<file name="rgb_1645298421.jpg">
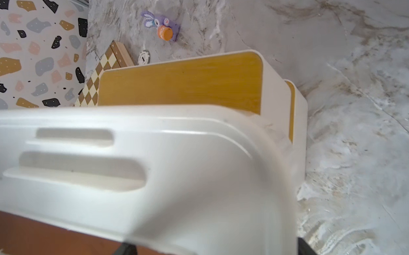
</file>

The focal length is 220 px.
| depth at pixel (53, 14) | 0.665 metres |
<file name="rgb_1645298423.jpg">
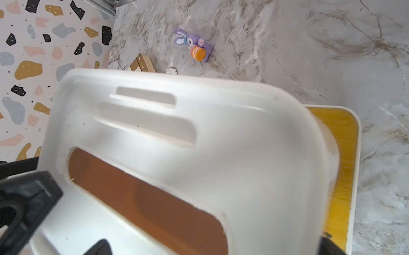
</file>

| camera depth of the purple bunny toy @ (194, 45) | 0.426 metres |
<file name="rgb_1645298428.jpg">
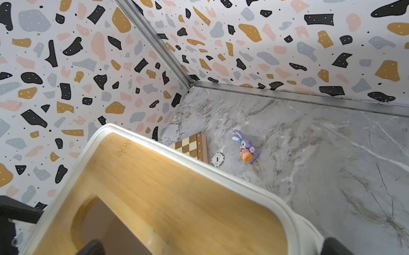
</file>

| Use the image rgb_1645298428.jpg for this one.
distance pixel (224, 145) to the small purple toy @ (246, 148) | 0.095 metres |
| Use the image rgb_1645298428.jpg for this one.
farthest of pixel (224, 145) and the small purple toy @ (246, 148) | Pixel (224, 145) |
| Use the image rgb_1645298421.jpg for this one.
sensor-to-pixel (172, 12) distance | 0.478 metres |
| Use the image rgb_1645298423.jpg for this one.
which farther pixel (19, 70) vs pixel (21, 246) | Pixel (19, 70) |
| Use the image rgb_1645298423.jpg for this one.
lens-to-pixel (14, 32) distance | 0.547 metres |
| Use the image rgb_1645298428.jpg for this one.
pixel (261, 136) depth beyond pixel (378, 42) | 0.196 metres |
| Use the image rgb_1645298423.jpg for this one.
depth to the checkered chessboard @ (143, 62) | 0.521 metres |
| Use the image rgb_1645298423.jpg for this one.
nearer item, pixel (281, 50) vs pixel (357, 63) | Pixel (357, 63) |
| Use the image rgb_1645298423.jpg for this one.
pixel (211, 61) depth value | 0.443 metres |
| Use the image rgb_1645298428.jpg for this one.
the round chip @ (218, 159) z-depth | 0.614 metres |
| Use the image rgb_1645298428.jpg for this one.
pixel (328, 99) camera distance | 0.537 metres |
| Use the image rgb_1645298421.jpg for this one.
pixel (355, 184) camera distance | 0.273 metres |
